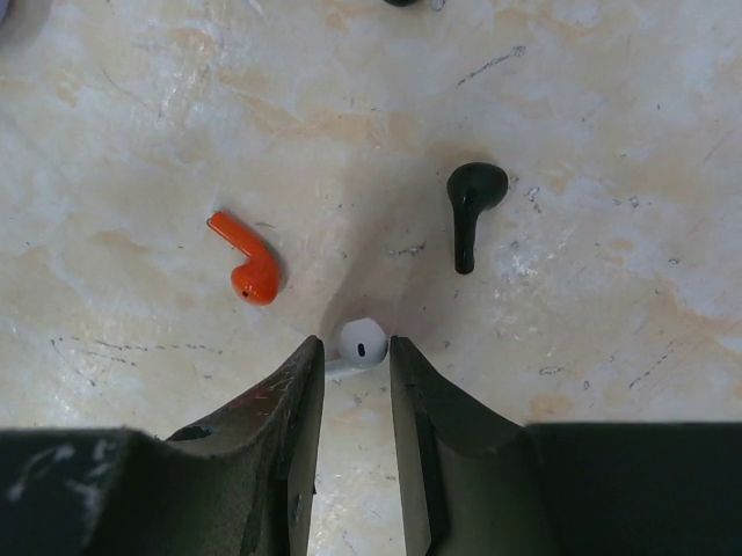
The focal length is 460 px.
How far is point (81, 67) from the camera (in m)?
0.135
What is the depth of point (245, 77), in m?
0.130
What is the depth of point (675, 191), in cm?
12.6
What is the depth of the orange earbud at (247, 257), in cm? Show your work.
Actual size: about 2.9 cm
Opposite edges: (232, 218), (267, 304)
Size in the image = sqrt((267 - 232)^2 + (304 - 218)^2) = 93 px
Depth = focal length * actual size / size in the image = 460 * 2.9 / 93 = 14.3 cm
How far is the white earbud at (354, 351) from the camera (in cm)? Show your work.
Actual size: about 1.6 cm
Opposite edges: (345, 324), (361, 370)
Size in the image = sqrt((361 - 345)^2 + (370 - 324)^2) = 49 px
Depth = focal length * actual size / size in the image = 460 * 1.6 / 49 = 15.0 cm
